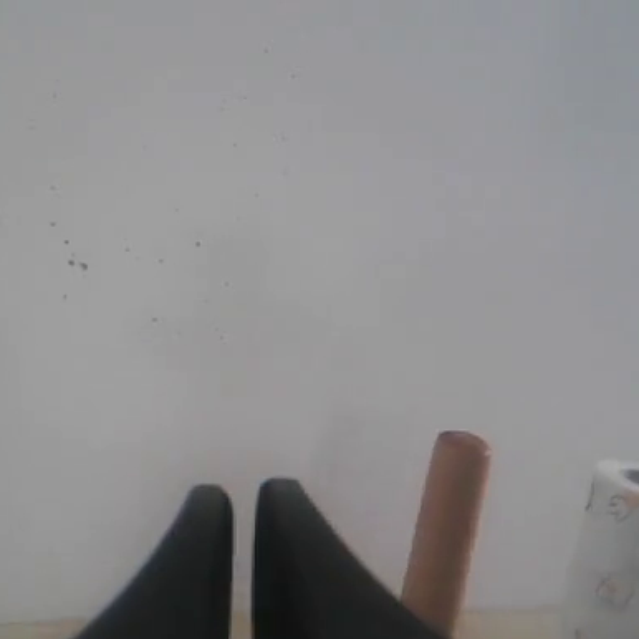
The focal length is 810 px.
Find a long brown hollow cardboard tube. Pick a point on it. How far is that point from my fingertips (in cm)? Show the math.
Where the fingertips would meet: pixel (254, 577), depth ≈ 12.0 cm
Long brown hollow cardboard tube: pixel (454, 489), depth ≈ 34.4 cm
Ahead = object depth - fingertip depth = 34.4 - 12.0 = 22.4 cm
Right of the fingertips ≈ 8.7 cm
Down from the fingertips ≈ 2.2 cm
Distance = sqrt(ahead^2 + right^2 + down^2) = sqrt(22.4^2 + 8.7^2 + 2.2^2) = 24.1 cm
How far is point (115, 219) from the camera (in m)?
0.62
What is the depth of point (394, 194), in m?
0.68
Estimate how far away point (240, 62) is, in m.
0.61
